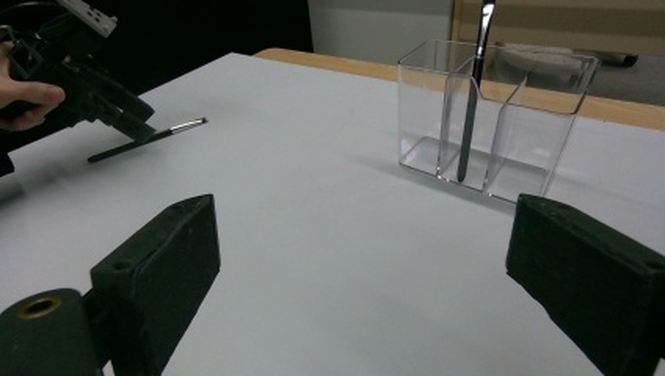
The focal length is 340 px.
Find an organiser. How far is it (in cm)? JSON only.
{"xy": [529, 93], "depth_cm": 27.5}
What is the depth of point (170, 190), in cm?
34.7
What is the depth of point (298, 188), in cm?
32.4
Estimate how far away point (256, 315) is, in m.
0.23
